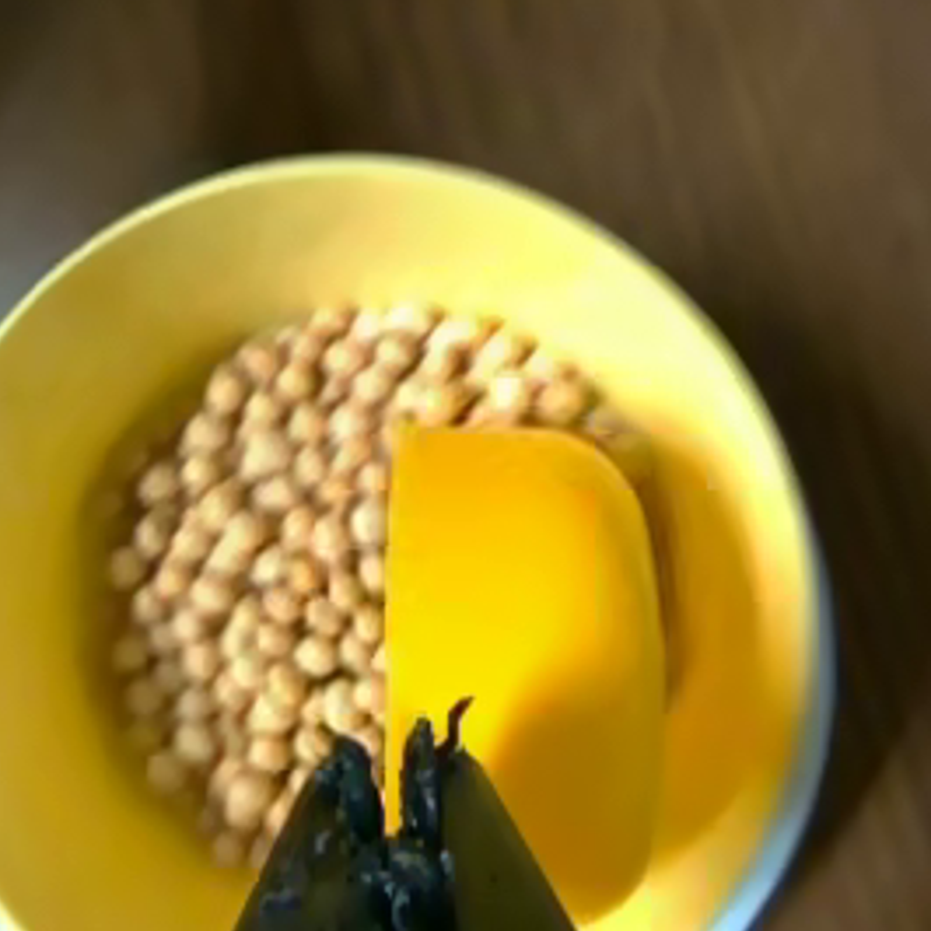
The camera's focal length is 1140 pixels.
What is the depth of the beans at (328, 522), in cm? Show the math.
Physical span ~ 9.2 cm
Edge pixels: (130, 746), (506, 322)
Span in the image = sqrt((506 - 130)**2 + (746 - 322)**2) = 567 px
Depth = focal length * physical span / span in the image = 1140 * 9.2 / 567 = 18.5 cm
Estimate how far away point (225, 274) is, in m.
0.17
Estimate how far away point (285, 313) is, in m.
0.18
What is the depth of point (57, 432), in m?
0.17
